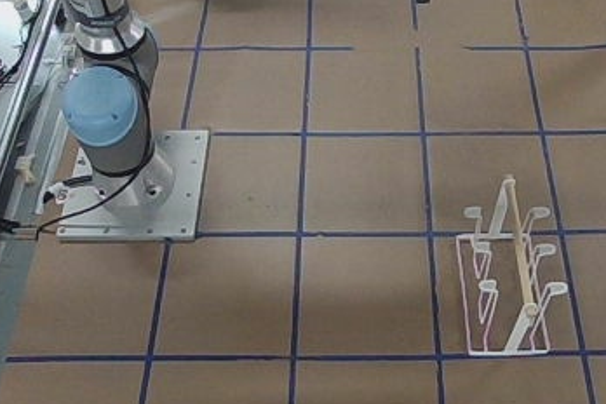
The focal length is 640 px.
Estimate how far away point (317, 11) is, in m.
1.48
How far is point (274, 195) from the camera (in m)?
1.23
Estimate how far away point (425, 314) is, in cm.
110.0
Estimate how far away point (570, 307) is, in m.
1.10
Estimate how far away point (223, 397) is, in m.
1.03
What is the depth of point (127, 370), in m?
1.06
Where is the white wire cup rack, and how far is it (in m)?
(505, 298), 1.110 m
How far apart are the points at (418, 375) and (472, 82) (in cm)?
67.2
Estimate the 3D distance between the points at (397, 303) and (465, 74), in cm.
57.8
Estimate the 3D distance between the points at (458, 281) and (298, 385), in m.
0.33
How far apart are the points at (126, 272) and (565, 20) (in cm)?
110.4
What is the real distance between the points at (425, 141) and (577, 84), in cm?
36.2
